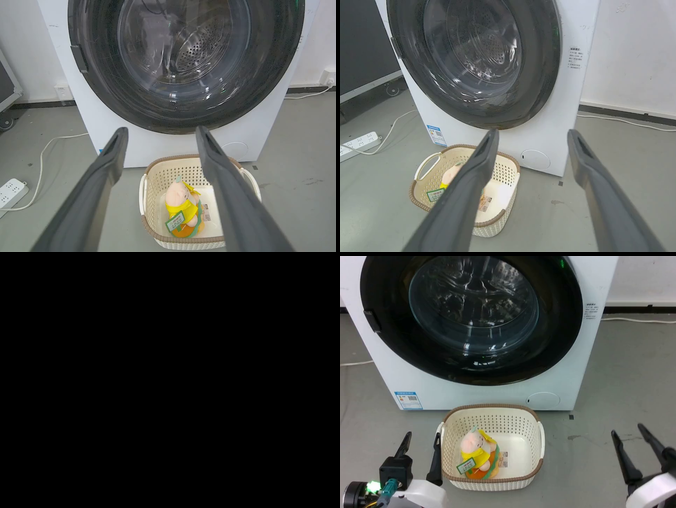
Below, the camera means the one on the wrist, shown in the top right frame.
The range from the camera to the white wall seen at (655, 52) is 70 cm.
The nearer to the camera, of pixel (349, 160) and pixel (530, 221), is pixel (530, 221).
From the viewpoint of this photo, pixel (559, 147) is 56 cm away.
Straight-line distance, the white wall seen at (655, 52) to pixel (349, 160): 151 cm.
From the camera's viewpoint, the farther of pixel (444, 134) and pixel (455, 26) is pixel (444, 134).
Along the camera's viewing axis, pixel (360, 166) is 83 cm out.
